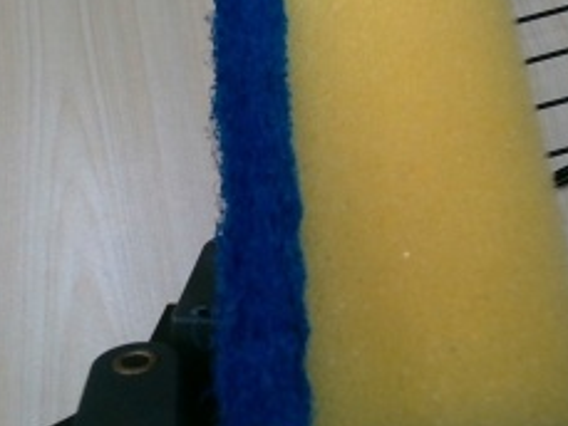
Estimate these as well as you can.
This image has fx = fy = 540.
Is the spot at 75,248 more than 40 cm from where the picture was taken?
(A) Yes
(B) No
B
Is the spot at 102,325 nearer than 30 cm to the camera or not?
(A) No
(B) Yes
B
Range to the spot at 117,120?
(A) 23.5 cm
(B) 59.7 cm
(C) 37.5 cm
A
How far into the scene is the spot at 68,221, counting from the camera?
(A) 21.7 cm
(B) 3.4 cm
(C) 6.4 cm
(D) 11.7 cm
A
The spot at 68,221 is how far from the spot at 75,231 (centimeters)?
0.6 cm
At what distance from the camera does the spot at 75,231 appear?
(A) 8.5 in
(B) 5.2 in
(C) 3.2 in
A
